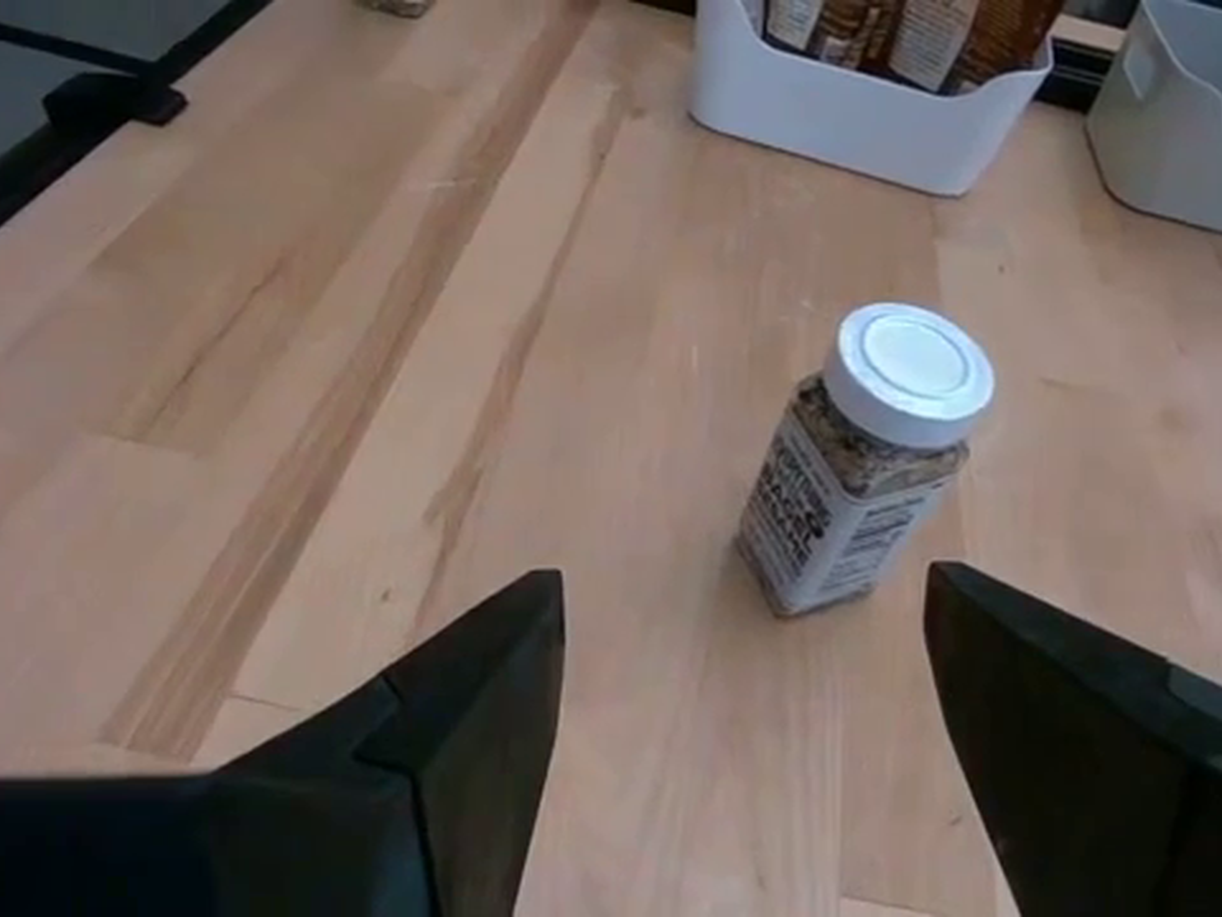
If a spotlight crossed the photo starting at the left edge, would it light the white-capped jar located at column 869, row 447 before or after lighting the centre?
after
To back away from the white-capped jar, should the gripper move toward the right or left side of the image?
left
